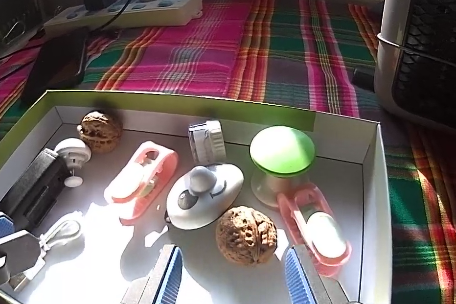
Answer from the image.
[request] For a robot that picked up the white box at x=373, y=191, which way would it carry it to reach the walnut at x=246, y=234, left or right in the frame?
[reply] left
[request] Quick check: is the walnut at x=246, y=234 narrow enough for fingers that open to 0.017 m? Return a boolean.
[reply] false
